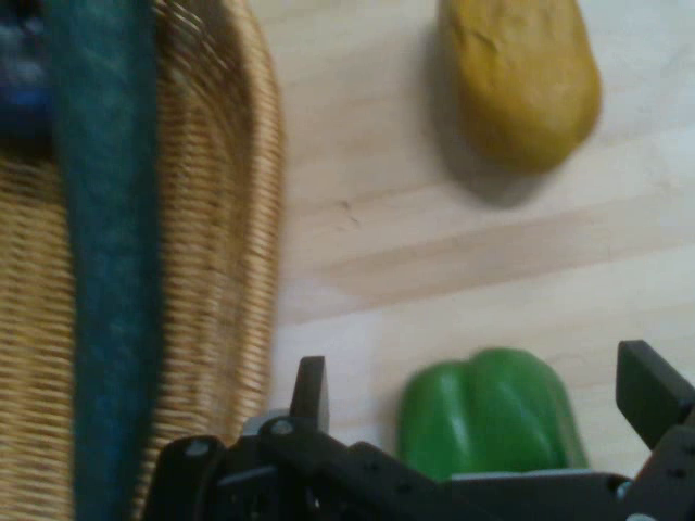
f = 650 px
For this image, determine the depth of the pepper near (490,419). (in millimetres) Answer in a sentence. From the lens, the pepper near (490,419) is about 241 mm away.
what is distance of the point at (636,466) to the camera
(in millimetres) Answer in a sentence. Along the camera's viewing axis, the point at (636,466) is 266 mm out.
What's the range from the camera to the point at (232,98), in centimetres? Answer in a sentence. The point at (232,98) has a depth from the camera of 30.0 cm.
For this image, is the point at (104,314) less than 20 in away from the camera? yes
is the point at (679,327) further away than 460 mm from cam no
